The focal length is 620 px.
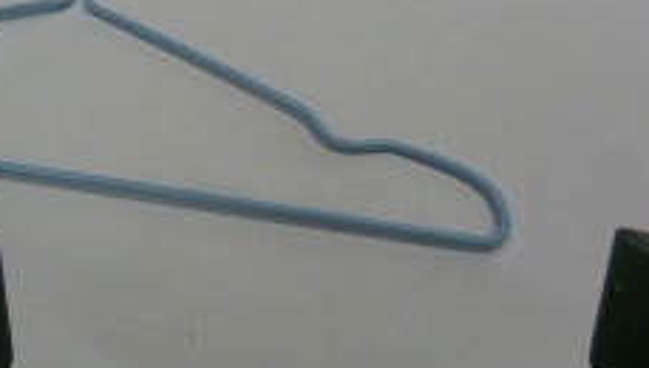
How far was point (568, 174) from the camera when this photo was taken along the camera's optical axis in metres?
0.249

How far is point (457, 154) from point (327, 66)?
0.069 m

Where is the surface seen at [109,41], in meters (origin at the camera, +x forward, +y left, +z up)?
(0.279, 0.100, 0.066)

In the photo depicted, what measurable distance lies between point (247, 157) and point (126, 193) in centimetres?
5.0

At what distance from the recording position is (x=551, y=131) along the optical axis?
0.261 meters

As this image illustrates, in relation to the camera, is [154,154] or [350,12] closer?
[154,154]

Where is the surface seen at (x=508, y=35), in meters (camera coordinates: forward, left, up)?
(0.292, -0.080, 0.066)

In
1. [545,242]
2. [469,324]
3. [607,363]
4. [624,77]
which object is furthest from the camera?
[624,77]

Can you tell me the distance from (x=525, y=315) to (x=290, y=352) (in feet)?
0.261

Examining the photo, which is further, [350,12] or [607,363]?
[350,12]

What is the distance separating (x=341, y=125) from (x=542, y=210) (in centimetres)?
8.2

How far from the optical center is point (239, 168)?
0.242 meters

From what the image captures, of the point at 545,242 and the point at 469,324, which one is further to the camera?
the point at 545,242

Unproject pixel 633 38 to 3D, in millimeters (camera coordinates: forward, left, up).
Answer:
(295, -133, 63)

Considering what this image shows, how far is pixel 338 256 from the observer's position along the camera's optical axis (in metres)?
0.222

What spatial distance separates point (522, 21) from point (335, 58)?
8.8cm

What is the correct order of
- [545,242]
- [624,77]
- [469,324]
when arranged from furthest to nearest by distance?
[624,77], [545,242], [469,324]

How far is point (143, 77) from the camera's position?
0.267 m

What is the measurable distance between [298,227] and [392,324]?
48mm

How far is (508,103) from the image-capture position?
26.8 centimetres

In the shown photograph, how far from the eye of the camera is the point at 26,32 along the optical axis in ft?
0.918

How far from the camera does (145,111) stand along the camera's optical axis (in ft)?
0.838

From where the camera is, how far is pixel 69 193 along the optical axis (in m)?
0.230
